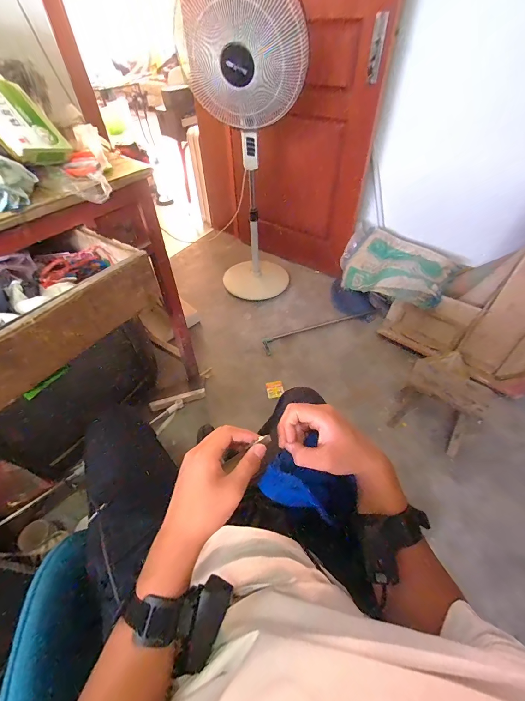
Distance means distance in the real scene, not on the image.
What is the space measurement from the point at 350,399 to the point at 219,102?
1182 mm

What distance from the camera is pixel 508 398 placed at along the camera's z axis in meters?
1.181

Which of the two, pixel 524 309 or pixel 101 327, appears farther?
pixel 524 309

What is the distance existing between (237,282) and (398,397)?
1.025 meters

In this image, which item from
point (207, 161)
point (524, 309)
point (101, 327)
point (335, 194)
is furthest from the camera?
point (207, 161)

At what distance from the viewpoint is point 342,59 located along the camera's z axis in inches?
44.98

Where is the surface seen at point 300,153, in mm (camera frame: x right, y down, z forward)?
(186, -975, 1497)

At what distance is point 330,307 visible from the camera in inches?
66.59

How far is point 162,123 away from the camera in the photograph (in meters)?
2.244

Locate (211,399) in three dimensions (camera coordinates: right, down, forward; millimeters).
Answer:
(-205, 197, 1225)

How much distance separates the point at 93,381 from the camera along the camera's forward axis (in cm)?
105.5

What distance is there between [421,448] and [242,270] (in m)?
1.234

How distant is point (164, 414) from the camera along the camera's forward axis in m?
1.158

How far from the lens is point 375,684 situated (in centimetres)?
21.6

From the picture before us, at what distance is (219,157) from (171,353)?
4.122 feet

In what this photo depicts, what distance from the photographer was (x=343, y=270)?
158.4cm

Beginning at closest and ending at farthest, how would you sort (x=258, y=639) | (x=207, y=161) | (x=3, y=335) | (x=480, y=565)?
(x=258, y=639) < (x=3, y=335) < (x=480, y=565) < (x=207, y=161)

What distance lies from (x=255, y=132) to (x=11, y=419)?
4.293 feet

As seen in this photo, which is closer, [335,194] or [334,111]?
[334,111]

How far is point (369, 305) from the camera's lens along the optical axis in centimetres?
156.8

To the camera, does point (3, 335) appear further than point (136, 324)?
No

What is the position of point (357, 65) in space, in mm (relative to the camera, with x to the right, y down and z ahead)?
(349, -1048, 1114)

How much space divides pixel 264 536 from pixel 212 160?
6.558ft
